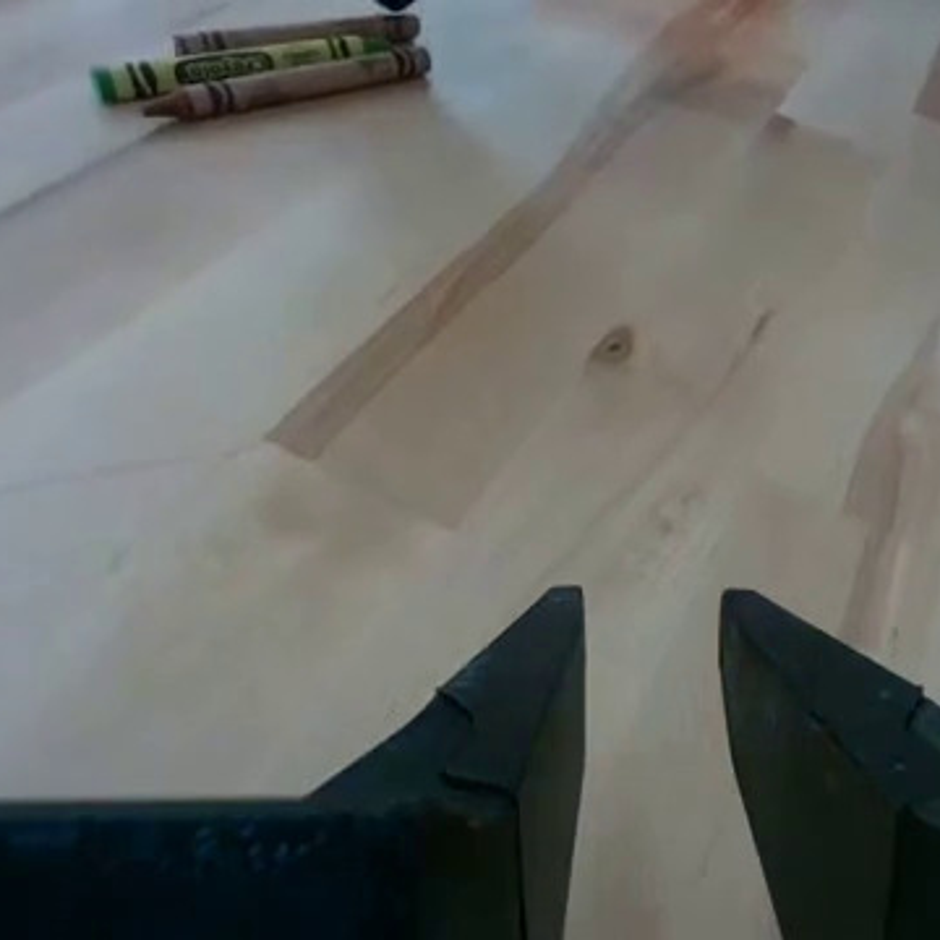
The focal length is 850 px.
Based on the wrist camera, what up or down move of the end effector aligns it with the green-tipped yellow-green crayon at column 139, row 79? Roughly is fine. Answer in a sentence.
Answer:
Shift 8 centimetres up to line up.
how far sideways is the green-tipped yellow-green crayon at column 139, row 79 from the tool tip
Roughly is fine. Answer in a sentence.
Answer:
My estimate is 13 centimetres to the left.
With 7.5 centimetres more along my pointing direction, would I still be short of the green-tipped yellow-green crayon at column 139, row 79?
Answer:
Yep
